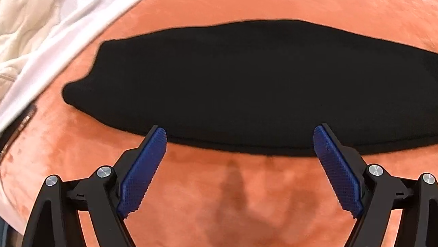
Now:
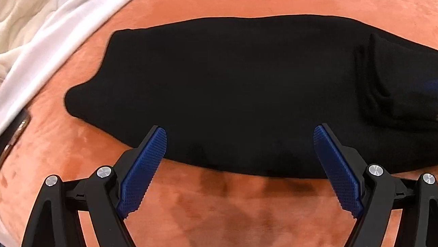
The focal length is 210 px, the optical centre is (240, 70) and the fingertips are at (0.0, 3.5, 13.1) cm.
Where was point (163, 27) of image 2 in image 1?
[142, 37]
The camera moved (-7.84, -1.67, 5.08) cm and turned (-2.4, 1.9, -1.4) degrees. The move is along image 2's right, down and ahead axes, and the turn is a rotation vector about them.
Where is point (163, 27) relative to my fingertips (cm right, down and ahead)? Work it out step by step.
Match in image 1: (142, 37)
Lens distortion: too large to triangulate
Estimated depth ≈ 26.9 cm
Right of the camera ≈ -10.6 cm
Down from the camera ≈ -5.9 cm
Offset = (right, down, depth) - fingertips = (-10.6, -5.9, 26.9) - (0.0, 3.5, 13.1) = (-10.6, -9.4, 13.8) cm
Would closing now pinch that exact spot? no
